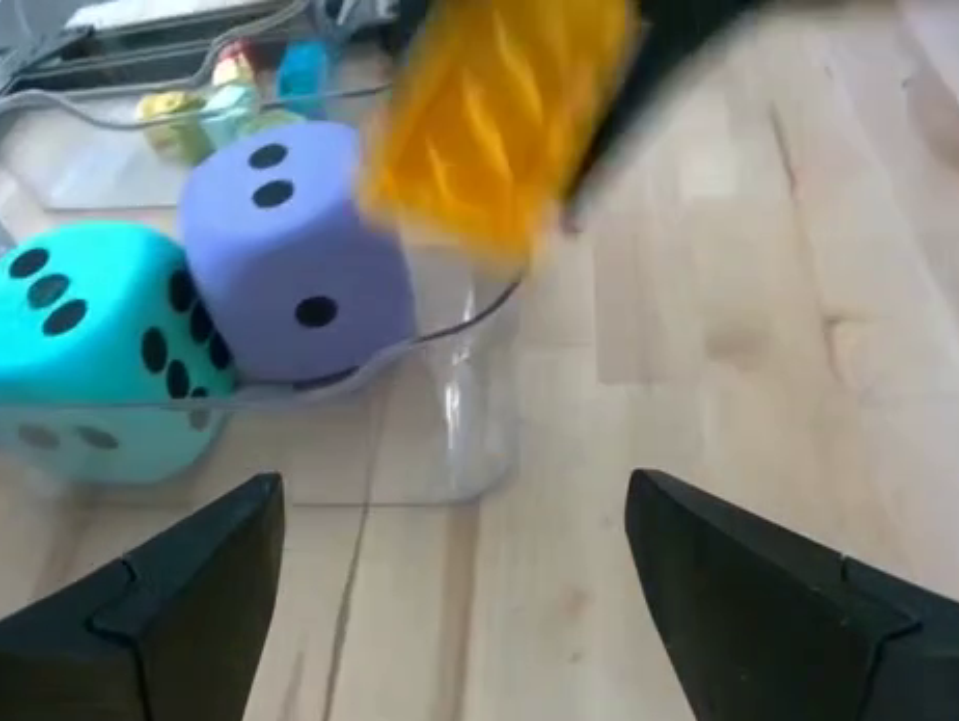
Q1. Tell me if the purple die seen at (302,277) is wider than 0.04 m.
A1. yep

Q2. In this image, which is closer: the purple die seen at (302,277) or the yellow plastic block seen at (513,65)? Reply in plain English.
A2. The yellow plastic block is closer.

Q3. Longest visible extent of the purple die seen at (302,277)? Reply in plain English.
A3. Maybe 0.11 m.

